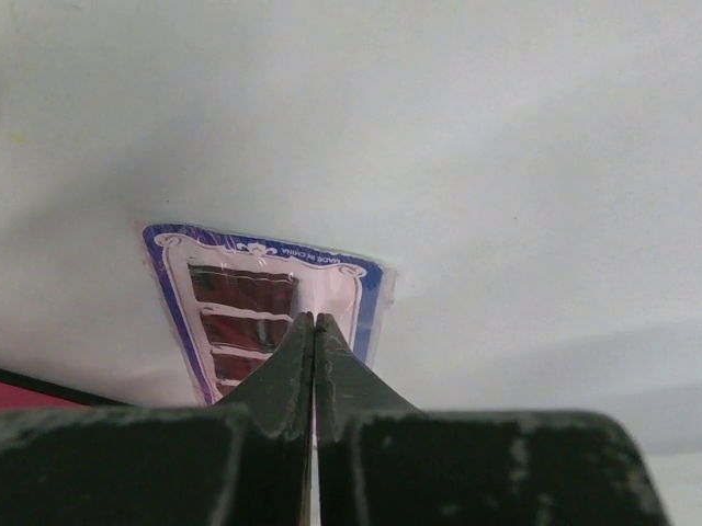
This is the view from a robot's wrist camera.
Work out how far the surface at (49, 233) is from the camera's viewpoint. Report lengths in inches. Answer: 6.5 inches
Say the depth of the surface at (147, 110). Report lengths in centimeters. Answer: 12.0 centimeters
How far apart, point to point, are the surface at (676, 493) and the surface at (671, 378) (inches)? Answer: 4.5 inches
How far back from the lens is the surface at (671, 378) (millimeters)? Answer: 173 millimeters
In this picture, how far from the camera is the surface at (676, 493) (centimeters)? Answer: 24.4 centimeters
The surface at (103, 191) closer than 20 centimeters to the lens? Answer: yes
